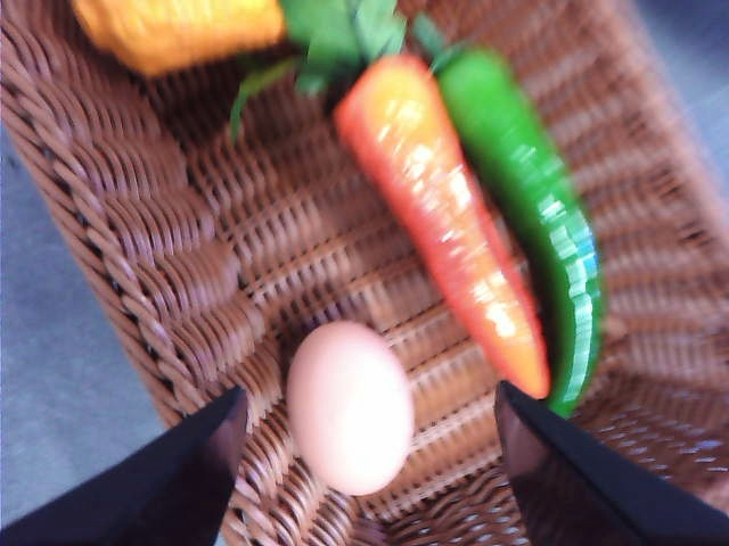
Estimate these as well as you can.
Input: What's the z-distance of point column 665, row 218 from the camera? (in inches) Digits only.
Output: 7.5
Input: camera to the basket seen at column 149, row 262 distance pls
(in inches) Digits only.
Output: 6.2
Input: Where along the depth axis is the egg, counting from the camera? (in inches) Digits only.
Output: 6.7
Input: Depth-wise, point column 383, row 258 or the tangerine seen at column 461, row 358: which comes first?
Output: Not in this picture
